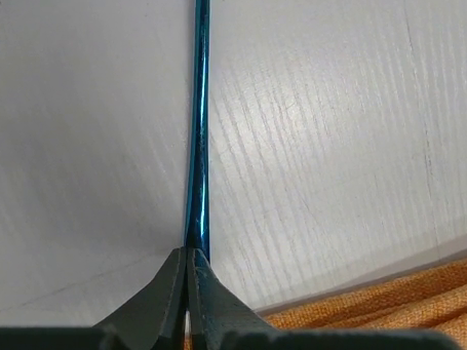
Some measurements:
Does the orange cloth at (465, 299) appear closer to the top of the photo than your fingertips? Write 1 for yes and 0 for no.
0
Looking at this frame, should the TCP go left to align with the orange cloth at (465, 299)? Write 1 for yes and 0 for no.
0
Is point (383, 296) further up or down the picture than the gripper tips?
down
